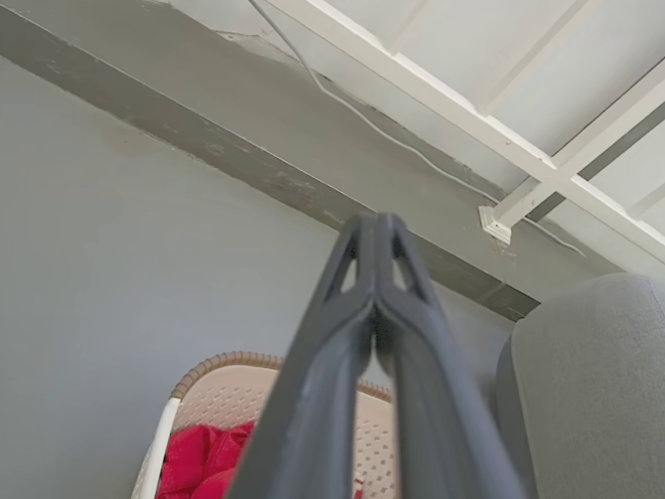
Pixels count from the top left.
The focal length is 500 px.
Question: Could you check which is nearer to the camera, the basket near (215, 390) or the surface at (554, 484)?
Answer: Weighing the basket near (215, 390) against the surface at (554, 484) for camera distance, the nearer is the basket near (215, 390).

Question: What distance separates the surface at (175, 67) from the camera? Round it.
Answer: The z-distance from the camera to the surface at (175, 67) is 28 in.

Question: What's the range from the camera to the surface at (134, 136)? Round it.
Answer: From where the picture was taken, the surface at (134, 136) is about 27 in away.

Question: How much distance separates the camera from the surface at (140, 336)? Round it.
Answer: The camera's distance to the surface at (140, 336) comes out to 21 in.

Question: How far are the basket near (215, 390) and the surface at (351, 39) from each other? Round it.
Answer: Going straight from the basket near (215, 390) to the surface at (351, 39) covers 21 in.

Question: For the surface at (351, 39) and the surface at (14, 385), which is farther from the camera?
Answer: Given the surface at (351, 39) and the surface at (14, 385), the farther one from the lens is the surface at (351, 39).

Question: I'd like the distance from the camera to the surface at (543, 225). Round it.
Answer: The image puts the surface at (543, 225) at a depth of 44 in.

